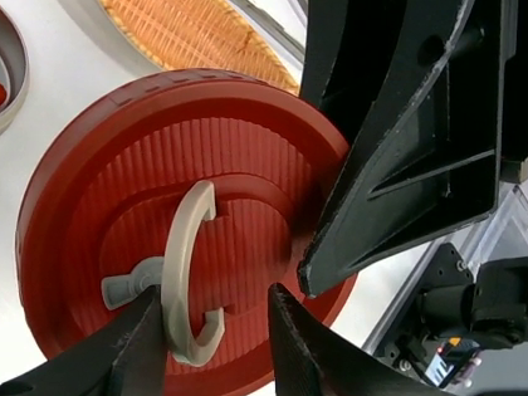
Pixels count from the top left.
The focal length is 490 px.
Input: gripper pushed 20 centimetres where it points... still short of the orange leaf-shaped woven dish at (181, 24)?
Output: yes
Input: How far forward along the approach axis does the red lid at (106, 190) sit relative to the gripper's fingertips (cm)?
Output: 1.5 centimetres
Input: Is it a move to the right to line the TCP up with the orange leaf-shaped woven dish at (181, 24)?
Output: no
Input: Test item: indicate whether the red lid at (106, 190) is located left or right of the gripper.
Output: left
